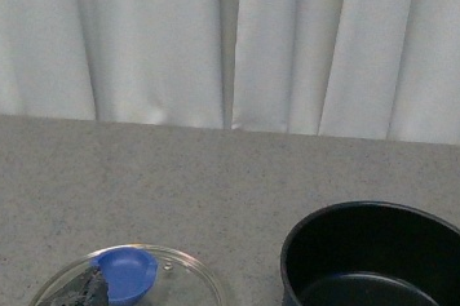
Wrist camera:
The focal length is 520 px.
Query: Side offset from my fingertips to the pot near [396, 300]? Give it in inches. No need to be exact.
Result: right by 4 in
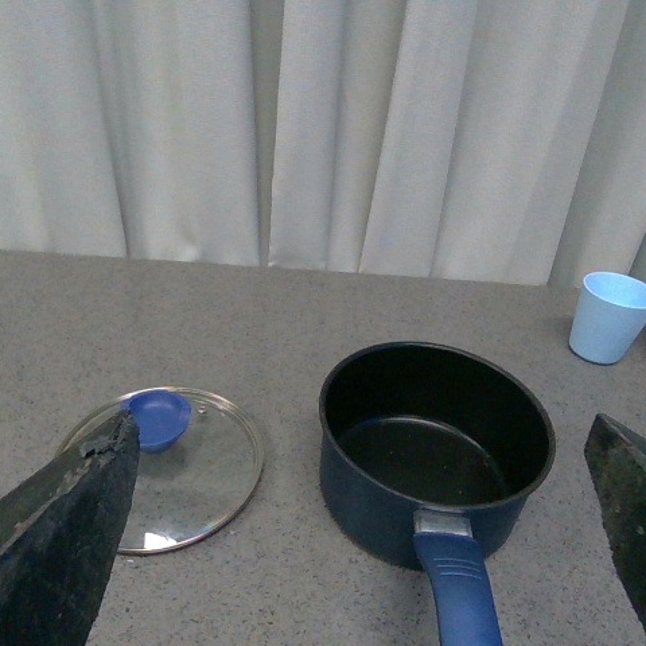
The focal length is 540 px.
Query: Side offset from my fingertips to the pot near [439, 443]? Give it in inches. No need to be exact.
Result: right by 4 in
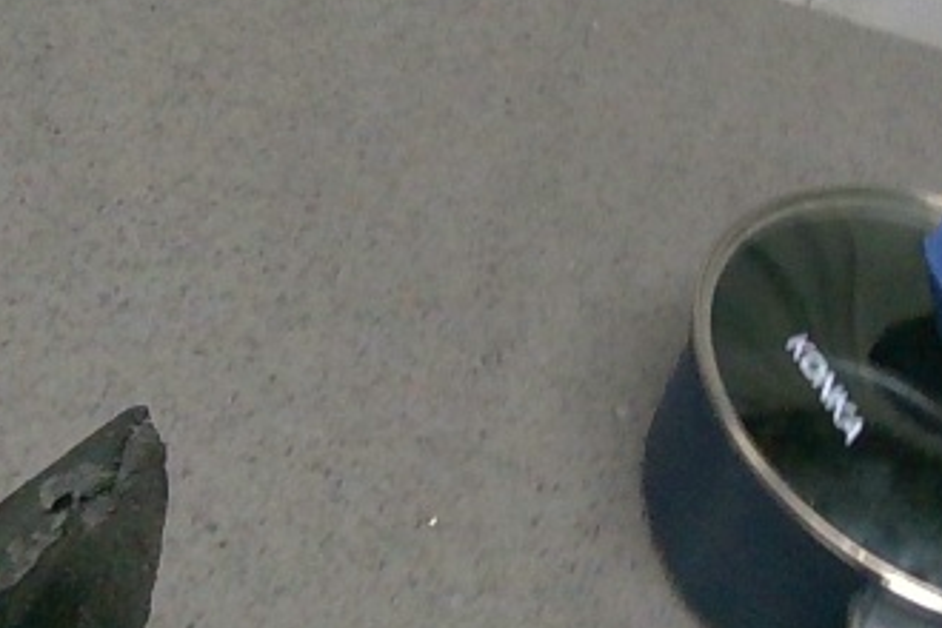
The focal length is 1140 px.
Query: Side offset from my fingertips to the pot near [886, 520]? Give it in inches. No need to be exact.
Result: right by 3 in
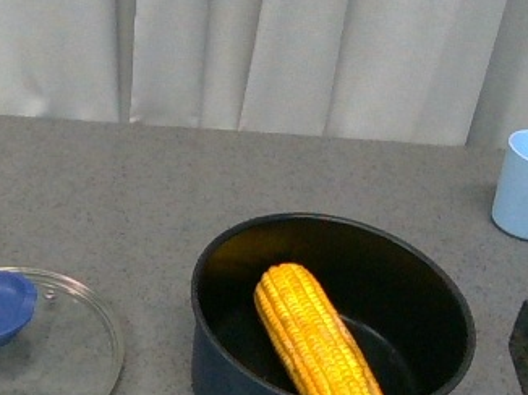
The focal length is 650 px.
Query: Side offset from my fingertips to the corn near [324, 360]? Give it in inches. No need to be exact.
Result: right by 3 in
